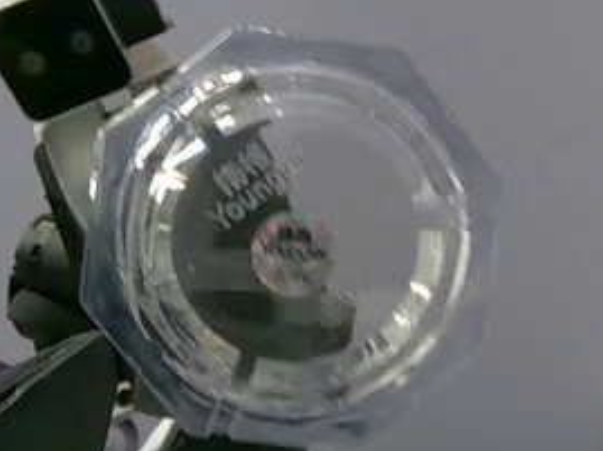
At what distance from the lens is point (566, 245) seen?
695 millimetres

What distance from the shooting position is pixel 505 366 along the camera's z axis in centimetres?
75.5

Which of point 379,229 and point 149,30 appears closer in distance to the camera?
point 379,229

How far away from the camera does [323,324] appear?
0.144 m

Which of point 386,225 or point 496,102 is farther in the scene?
point 496,102

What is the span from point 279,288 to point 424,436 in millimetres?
696

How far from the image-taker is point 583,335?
72.9cm

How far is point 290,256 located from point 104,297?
0.102ft

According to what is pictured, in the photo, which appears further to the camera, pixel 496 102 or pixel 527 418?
pixel 527 418

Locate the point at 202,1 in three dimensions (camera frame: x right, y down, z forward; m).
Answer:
(-0.071, -0.164, 0.658)

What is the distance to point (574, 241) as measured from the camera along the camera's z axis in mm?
692

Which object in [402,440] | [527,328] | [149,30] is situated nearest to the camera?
[149,30]

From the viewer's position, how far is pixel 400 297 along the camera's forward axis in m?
0.143

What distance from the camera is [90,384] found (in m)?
0.143

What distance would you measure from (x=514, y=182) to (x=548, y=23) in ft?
0.415

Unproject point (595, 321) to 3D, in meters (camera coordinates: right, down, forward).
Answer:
(0.248, 0.081, 0.720)

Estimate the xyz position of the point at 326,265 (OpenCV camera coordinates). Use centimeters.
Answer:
(0.4, 0.7, 14.4)

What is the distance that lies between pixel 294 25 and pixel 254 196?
20.83 inches

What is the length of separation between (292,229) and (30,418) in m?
0.049

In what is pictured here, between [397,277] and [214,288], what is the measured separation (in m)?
0.030

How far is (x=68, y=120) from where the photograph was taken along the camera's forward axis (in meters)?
0.300

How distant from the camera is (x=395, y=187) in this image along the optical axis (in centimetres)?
14.2

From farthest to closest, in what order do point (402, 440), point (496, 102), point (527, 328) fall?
1. point (402, 440)
2. point (527, 328)
3. point (496, 102)
